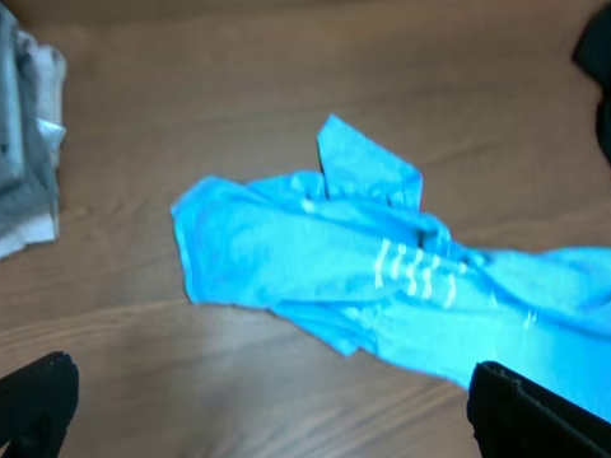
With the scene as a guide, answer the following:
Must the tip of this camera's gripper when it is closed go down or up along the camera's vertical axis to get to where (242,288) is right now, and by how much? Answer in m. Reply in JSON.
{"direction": "down", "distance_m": 0.031}

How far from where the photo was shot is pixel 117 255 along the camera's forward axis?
0.454 meters

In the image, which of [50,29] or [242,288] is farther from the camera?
[50,29]

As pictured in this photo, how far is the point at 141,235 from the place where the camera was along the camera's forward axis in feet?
1.526

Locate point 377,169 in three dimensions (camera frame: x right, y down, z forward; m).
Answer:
(0.093, -0.077, 0.548)

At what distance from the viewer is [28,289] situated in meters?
0.424

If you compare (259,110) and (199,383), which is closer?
(199,383)

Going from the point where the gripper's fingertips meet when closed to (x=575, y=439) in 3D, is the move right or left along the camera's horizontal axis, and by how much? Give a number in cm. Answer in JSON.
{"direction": "right", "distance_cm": 4.9}

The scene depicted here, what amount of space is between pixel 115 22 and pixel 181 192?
10.01 inches

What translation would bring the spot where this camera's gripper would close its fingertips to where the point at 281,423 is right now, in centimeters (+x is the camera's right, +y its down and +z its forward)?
(-1.8, 17.8, 35.3)

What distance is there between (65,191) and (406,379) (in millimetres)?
453

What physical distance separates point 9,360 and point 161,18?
0.457 m

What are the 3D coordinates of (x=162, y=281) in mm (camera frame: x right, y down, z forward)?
(-162, 60, 457)

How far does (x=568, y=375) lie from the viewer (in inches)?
21.05

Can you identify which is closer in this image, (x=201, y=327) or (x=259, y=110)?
(x=201, y=327)

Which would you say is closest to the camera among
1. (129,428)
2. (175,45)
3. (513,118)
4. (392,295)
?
(129,428)

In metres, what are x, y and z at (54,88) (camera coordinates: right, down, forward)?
(-0.300, -0.168, 0.470)

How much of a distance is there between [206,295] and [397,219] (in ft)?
0.796

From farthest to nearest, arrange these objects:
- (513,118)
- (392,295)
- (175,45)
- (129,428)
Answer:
1. (513,118)
2. (175,45)
3. (392,295)
4. (129,428)

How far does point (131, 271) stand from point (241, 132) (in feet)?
0.712

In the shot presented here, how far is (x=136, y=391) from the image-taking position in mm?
424

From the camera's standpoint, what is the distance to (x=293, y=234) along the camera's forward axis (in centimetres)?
46.8

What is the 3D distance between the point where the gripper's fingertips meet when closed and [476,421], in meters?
0.047

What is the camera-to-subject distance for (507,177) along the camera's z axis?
0.592 meters

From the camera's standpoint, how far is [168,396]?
429mm

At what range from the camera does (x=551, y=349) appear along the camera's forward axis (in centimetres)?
53.9

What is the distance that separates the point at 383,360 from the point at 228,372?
0.180 meters
